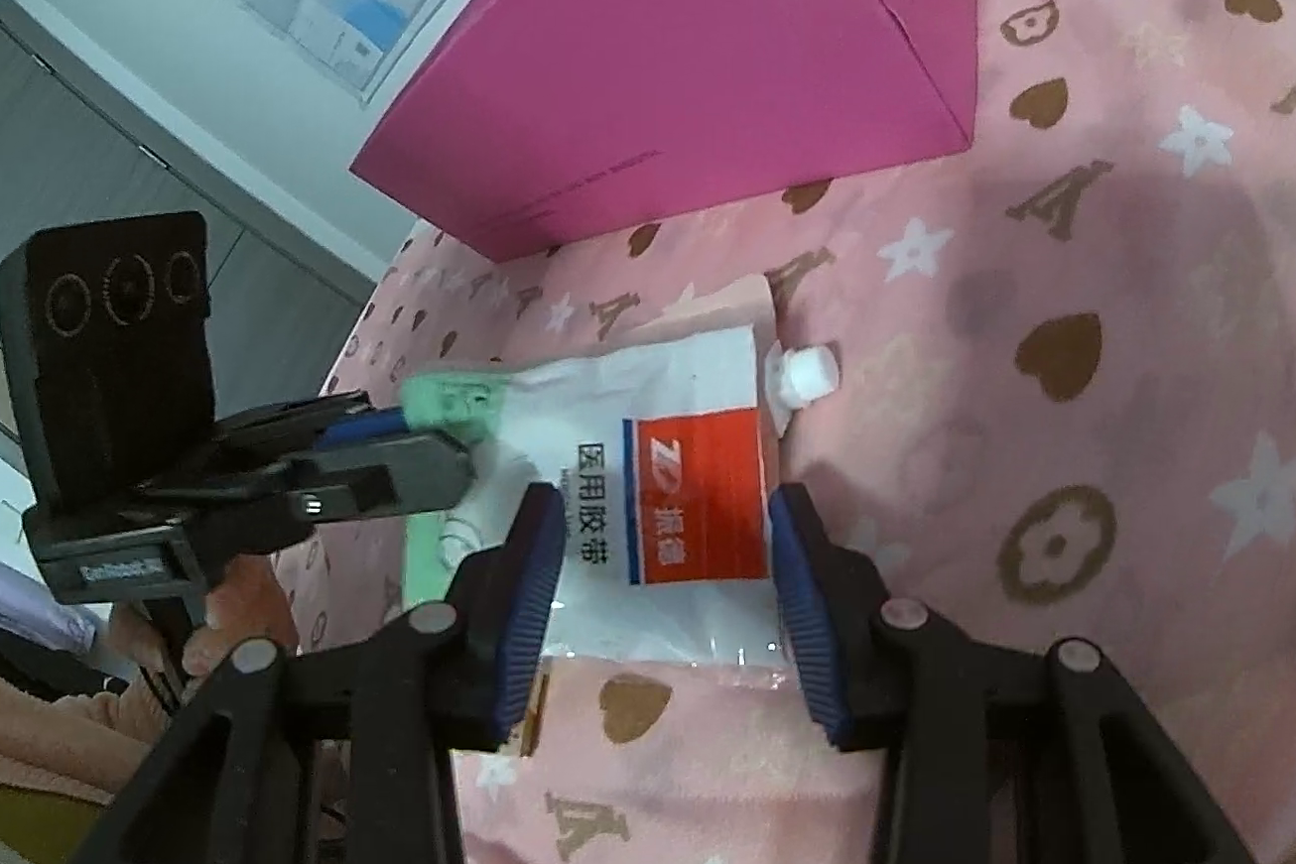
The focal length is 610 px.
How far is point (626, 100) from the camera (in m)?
0.165
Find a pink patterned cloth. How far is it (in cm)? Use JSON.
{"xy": [1162, 344], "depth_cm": 7.8}
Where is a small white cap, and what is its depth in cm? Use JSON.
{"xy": [810, 371], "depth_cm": 12.6}
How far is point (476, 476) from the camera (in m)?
0.141
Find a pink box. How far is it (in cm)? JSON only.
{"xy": [748, 8], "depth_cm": 12.0}
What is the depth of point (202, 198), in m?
1.052
